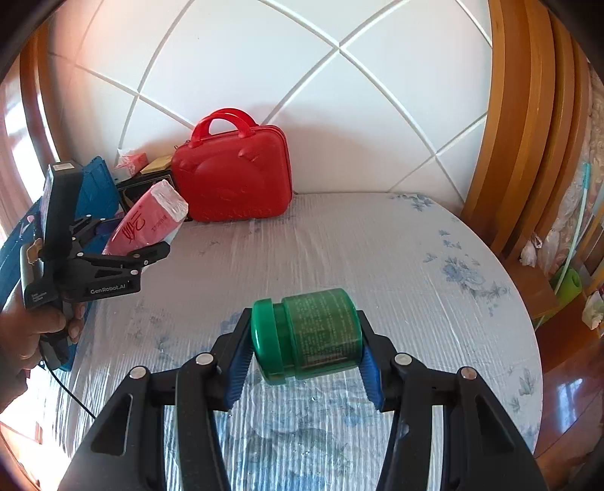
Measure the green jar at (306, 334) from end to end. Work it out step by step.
True size ~ 4.6 cm
Edge pixels: (253, 345), (360, 324)
Apparent size = sqrt((360 - 253)**2 + (345 - 324)**2) = 109 px
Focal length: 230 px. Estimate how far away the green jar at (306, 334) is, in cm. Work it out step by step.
Depth = focal length * true size / apparent size = 230 * 4.6 / 109 = 9.7 cm
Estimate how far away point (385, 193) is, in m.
0.688
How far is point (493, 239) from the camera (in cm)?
61.5
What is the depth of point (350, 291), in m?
0.438
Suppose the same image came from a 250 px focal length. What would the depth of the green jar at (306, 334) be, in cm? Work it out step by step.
Depth = focal length * true size / apparent size = 250 * 4.6 / 109 = 10.6 cm
